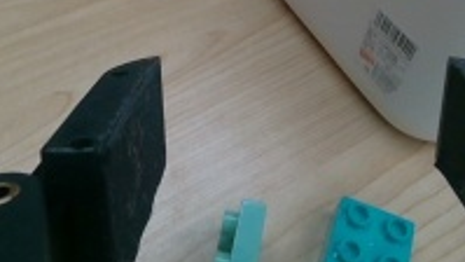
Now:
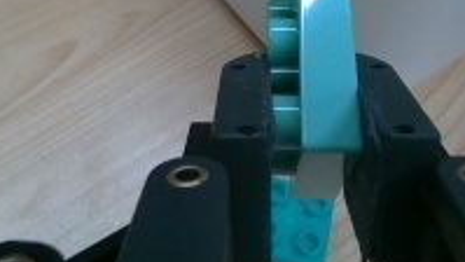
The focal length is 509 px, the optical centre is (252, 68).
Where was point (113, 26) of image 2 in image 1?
[199, 43]
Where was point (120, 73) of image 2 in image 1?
[205, 88]
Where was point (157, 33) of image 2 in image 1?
[240, 53]
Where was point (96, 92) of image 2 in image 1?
[183, 104]
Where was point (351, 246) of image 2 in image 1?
out of view
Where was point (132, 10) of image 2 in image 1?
[217, 29]
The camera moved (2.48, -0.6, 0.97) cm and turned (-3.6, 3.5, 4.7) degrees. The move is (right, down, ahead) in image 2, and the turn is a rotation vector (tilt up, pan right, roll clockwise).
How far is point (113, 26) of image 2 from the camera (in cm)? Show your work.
Match in image 1: (199, 43)
Lens distortion: small
Corrected for the turn = (199, 43) rotated by (3.6, -3.5, -4.7) degrees = (164, 16)
Disparity in x = 164 - 113 = 51 px
Pixels from centre = 164 - 252 = -88 px
Depth = (focal length × move right - pixels from centre × move ahead) / disparity = (509 × 2.48 - (-88) × 0.97) / 51 = (1262.32 - (-85.36)) / 51 = 1347.68 / 51 = 26.4 cm
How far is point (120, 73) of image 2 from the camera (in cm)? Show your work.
Match in image 1: (205, 88)
Lens distortion: small
Corrected for the turn = (205, 88) rotated by (3.6, -3.5, -4.7) degrees = (174, 61)
Disparity in x = 174 - 120 = 54 px
Pixels from centre = 174 - 252 = -78 px
Depth = (focal length × move right - pixels from centre × move ahead) / disparity = (509 × 2.48 - (-78) × 0.97) / 54 = (1262.32 - (-75.66)) / 54 = 1337.98 / 54 = 24.8 cm
